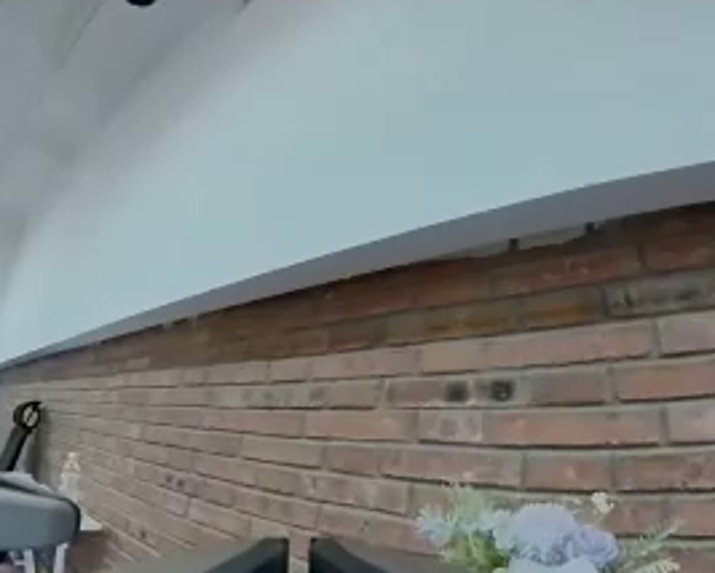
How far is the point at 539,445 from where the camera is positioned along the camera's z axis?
515mm

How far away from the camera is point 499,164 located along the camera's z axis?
0.560 m

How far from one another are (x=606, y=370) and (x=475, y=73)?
1.640 ft

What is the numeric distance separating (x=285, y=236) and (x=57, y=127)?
116.65 inches

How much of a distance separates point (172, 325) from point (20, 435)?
1.409 metres

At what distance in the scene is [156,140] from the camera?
59.60 inches

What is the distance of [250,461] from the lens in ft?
2.607

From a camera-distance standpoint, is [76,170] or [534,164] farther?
[76,170]

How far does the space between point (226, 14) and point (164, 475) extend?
1.891 meters

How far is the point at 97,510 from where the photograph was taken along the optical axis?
110.3 cm

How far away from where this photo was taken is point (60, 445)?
1.480 metres

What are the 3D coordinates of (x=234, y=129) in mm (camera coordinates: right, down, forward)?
(-335, -449, 1084)

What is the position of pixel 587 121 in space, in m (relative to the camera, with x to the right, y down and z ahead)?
(0.307, -0.223, 0.504)

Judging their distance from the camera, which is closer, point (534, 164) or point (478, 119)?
point (534, 164)

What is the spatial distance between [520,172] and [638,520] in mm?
470

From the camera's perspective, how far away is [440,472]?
57.4 centimetres

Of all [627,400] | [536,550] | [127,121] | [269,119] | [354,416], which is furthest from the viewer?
[127,121]

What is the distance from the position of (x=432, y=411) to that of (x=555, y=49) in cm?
59.4

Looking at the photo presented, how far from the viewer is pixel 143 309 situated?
1.050 m

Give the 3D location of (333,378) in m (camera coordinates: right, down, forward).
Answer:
(-0.044, 0.176, 0.753)

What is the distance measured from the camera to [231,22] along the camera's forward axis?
1.510 m

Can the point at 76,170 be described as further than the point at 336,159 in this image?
Yes

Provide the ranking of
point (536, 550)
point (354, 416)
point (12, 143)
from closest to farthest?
1. point (536, 550)
2. point (354, 416)
3. point (12, 143)
